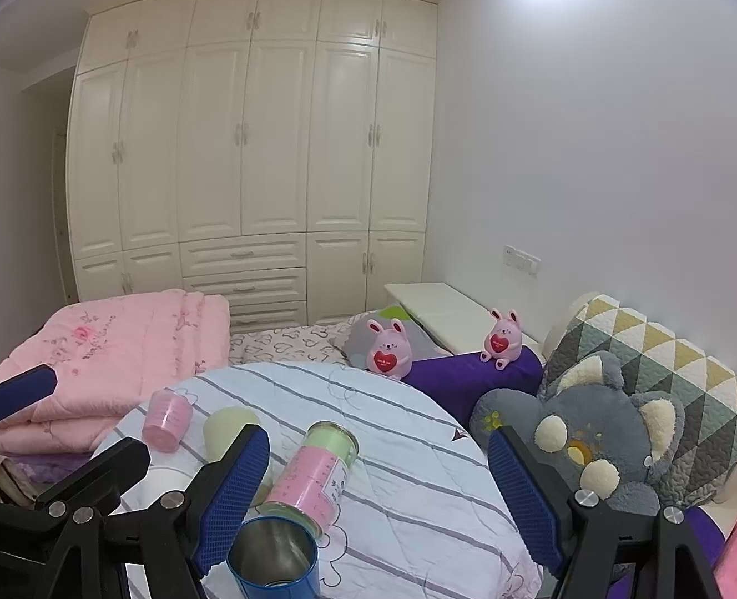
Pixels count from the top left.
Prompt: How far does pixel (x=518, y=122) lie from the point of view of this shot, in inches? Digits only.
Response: 51.1

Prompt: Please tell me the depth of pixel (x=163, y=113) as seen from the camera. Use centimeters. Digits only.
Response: 153.8

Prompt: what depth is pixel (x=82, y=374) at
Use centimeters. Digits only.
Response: 74.8

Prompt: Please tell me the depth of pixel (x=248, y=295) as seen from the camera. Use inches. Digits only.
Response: 81.2

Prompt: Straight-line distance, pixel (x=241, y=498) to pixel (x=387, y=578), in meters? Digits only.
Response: 0.260

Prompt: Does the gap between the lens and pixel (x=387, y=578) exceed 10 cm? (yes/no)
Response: Yes.

